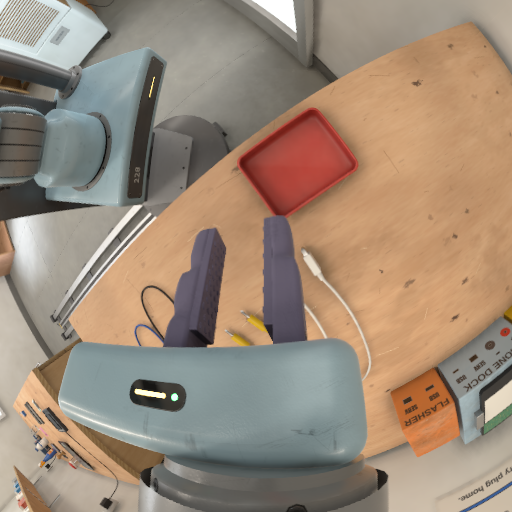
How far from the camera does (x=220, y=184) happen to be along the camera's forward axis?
0.277 metres

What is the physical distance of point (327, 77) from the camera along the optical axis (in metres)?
0.841

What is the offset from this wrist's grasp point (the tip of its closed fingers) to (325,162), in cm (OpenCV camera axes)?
(7.2, -9.1, 12.6)

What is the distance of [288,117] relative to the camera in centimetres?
24.2

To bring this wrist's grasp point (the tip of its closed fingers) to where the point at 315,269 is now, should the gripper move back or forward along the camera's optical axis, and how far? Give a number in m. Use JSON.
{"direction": "forward", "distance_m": 0.145}

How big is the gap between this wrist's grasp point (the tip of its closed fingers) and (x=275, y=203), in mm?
156

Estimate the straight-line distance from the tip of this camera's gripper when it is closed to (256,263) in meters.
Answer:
0.175

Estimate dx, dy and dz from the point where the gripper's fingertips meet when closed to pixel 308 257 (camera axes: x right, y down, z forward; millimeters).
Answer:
(53, 14, 143)

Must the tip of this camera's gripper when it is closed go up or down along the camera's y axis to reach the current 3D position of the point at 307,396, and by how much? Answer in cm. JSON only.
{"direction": "down", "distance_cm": 4.4}

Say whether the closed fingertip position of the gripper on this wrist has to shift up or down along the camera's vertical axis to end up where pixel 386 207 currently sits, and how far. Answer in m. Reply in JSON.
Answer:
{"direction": "up", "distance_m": 0.043}

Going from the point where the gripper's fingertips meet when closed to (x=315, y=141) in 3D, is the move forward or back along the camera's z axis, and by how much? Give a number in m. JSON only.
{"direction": "forward", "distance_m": 0.122}

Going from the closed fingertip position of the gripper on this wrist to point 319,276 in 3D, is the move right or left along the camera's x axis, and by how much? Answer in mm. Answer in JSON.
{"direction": "right", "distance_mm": 68}

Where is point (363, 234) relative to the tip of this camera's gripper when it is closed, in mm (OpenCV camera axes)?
(120, -12, 140)

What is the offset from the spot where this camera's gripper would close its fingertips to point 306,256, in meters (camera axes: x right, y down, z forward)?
(0.051, 0.013, 0.144)

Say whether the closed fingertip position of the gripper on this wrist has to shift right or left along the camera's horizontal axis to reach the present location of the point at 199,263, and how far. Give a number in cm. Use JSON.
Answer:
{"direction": "left", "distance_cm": 3.0}

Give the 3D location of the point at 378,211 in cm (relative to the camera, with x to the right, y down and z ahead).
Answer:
(14.1, -5.1, 24.8)

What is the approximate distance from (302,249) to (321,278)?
0.042 meters

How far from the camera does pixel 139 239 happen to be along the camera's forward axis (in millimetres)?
318
